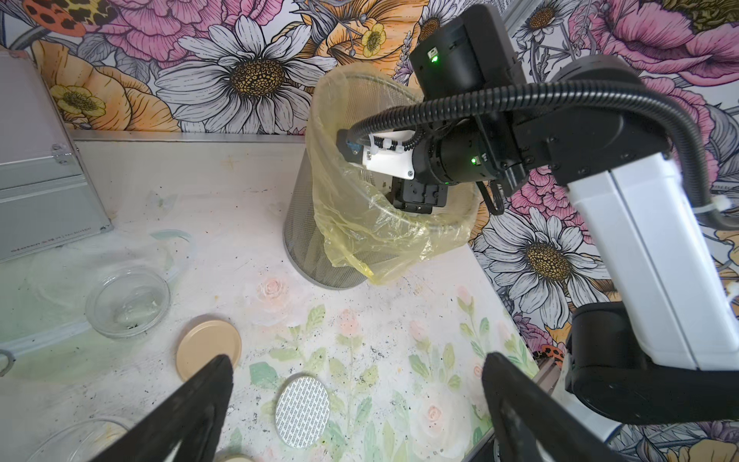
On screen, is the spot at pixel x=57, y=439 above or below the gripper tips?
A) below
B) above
A)
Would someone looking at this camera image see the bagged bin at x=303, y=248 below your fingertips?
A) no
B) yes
A)
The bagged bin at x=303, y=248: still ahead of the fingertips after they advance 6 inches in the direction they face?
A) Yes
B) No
A)
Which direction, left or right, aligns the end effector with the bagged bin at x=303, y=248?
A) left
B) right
A)
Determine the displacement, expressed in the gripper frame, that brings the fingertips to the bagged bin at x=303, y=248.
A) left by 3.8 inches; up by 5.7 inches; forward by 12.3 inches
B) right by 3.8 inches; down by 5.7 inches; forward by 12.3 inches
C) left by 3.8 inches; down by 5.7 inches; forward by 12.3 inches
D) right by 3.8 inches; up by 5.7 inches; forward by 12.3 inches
C)
